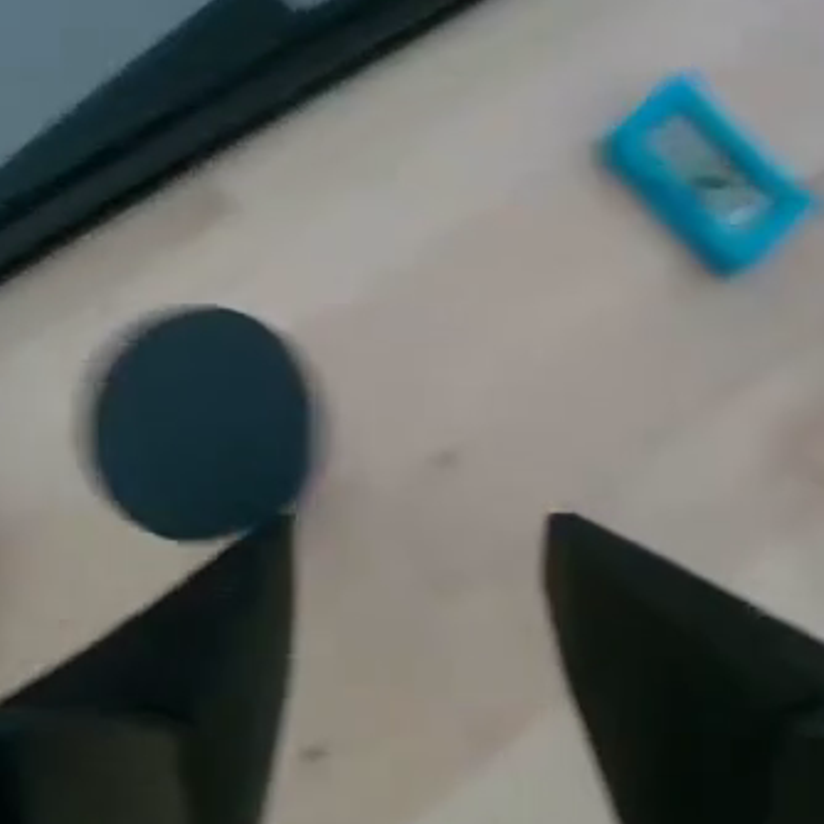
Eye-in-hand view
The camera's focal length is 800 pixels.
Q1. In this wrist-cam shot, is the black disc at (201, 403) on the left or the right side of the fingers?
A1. left

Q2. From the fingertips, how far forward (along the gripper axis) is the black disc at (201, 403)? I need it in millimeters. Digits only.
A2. 43

